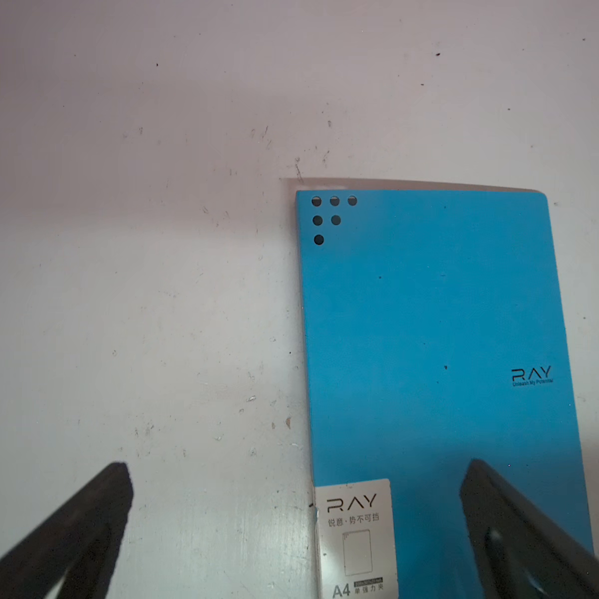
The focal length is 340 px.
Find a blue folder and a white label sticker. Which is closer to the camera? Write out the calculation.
Blue folder: pixel (439, 367), depth ~ 27.1 cm
White label sticker: pixel (355, 518), depth ~ 24.6 cm
Comparison: 24.6 < 27.1
Closer to the camera: white label sticker
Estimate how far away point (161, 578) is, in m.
0.249
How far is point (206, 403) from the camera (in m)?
0.264
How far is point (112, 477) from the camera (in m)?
0.087
